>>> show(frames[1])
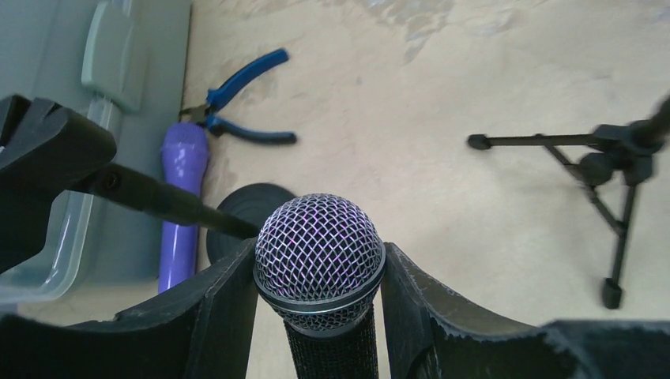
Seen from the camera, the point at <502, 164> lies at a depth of 30.8 centimeters.
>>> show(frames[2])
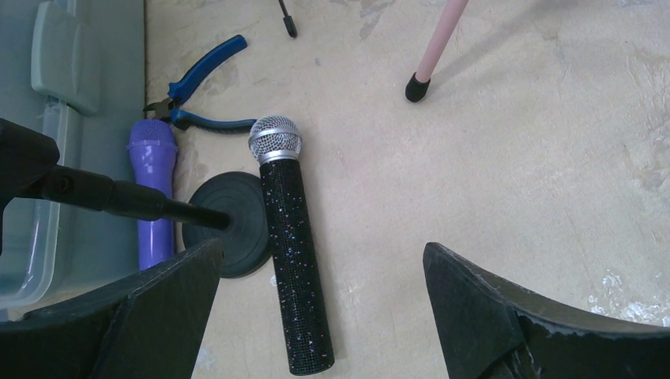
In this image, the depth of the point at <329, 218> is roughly 33.2 centimeters.
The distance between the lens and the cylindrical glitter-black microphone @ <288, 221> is 30.2 centimeters.
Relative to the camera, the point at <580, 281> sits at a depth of 26.7 centimeters.
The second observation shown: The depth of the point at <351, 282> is 31.3 centimeters.
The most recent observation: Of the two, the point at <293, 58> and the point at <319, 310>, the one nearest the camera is the point at <319, 310>.
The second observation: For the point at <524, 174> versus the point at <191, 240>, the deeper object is the point at <191, 240>.
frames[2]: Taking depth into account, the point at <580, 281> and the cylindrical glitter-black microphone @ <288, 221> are 24.3 centimeters apart.
